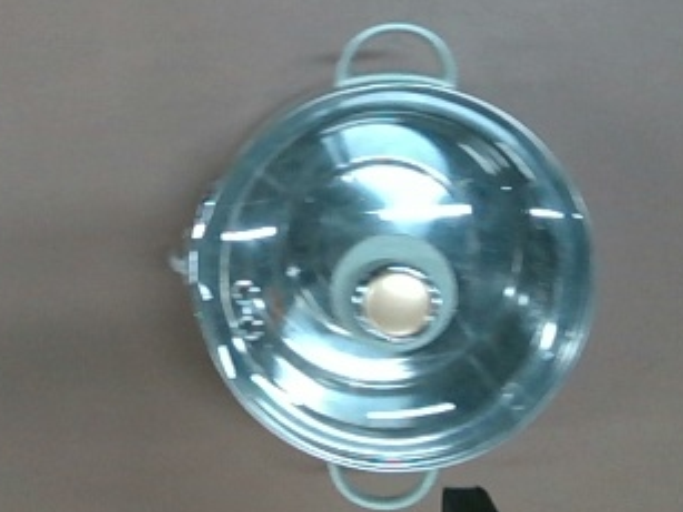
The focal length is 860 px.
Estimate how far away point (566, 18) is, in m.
0.624
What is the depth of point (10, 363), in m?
0.691
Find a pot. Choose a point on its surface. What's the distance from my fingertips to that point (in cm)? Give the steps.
Where the fingertips would meet: at (200, 508), depth ≈ 16.4 cm
Pot: at (388, 268), depth ≈ 48.3 cm
Forward = object depth − fingertip depth = 48.3 − 16.4 = 31.9 cm
Right of the fingertips ≈ 8.4 cm
Down from the fingertips ≈ -1.9 cm
Distance = √(forward² + right² + down²) = √(31.9² + 8.4² + (-1.9)²) = 33.0 cm
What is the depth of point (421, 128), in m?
0.574
